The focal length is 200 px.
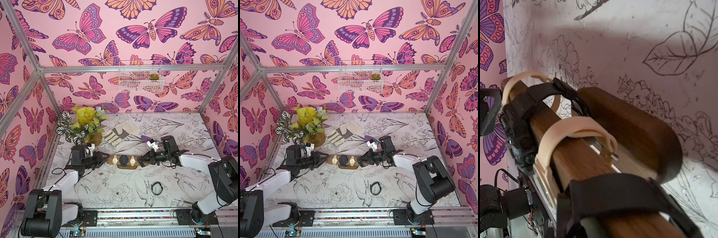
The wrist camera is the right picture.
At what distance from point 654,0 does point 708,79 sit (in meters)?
0.066

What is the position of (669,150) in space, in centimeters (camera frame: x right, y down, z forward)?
(4.6, 2.0, 14.6)

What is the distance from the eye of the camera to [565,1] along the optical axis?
0.253 meters

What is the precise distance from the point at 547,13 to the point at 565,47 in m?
0.077

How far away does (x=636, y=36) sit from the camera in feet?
0.559

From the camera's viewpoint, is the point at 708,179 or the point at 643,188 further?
the point at 708,179

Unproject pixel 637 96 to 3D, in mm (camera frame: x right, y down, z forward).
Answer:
(30, -18, 177)

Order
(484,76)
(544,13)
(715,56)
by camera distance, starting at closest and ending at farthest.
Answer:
(715,56)
(544,13)
(484,76)

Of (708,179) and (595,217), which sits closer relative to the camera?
(595,217)

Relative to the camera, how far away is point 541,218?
1.358 ft

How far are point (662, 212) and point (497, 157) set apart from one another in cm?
76.8

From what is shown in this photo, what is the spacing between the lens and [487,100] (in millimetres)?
254

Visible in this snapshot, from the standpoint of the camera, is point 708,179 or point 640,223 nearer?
point 640,223

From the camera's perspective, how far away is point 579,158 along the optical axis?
11.0 centimetres

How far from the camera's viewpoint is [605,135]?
0.132 m

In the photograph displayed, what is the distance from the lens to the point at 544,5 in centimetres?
30.2

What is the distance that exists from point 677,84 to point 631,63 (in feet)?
0.146

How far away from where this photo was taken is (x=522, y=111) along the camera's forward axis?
0.143 m

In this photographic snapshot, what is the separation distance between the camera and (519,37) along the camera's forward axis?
422 mm

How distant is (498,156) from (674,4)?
759mm

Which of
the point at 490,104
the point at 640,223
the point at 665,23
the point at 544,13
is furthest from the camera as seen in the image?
the point at 544,13

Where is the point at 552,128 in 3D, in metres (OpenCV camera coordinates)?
(-0.030, 0.005, 0.121)

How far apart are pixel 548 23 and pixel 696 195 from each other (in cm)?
27.6
